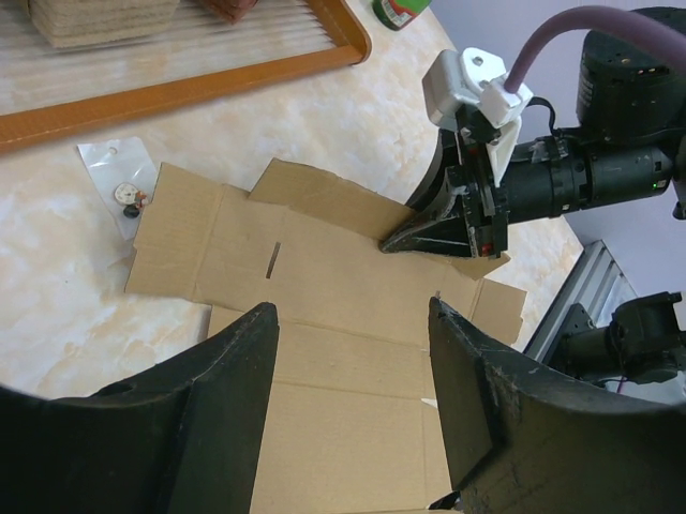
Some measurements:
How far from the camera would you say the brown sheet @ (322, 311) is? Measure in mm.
360
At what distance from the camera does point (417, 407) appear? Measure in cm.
39.2
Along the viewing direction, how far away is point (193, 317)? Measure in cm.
30.2
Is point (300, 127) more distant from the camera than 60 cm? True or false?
False.
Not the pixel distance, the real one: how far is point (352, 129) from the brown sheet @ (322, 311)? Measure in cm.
22.8
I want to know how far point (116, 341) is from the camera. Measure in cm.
26.9
